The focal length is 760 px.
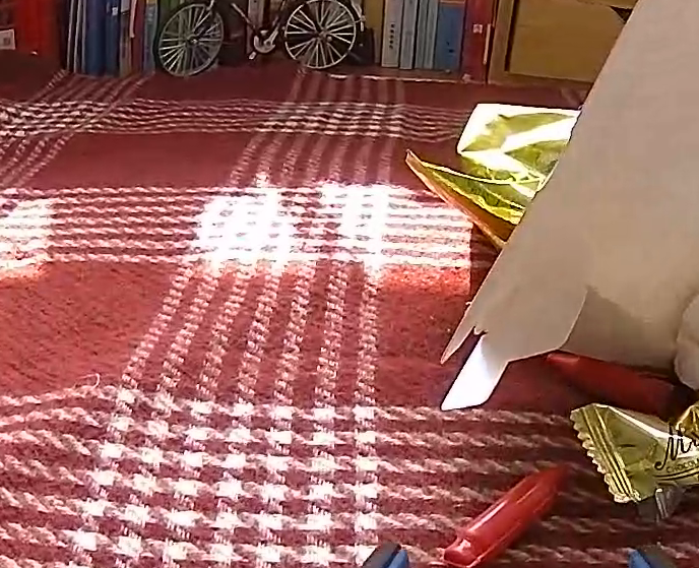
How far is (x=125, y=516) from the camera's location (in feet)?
0.654

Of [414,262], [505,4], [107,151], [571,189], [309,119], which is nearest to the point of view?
[571,189]

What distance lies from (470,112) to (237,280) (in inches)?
10.55

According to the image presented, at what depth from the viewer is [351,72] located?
2.013ft

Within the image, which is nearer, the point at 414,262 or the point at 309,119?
the point at 414,262

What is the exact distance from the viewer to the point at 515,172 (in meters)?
0.325

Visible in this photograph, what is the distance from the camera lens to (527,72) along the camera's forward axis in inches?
23.57

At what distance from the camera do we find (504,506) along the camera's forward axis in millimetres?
192

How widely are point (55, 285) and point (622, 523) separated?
23.7 cm

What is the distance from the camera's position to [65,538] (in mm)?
192

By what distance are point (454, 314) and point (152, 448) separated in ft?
0.409

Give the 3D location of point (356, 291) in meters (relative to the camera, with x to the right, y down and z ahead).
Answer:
(0.003, 0.003, 0.298)

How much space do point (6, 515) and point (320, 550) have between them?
93 mm

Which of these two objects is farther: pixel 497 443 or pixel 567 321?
pixel 497 443

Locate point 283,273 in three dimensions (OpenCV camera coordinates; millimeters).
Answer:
(-27, -4, 309)

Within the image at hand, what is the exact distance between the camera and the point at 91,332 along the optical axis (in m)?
0.276

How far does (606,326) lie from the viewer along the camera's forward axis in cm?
22.6
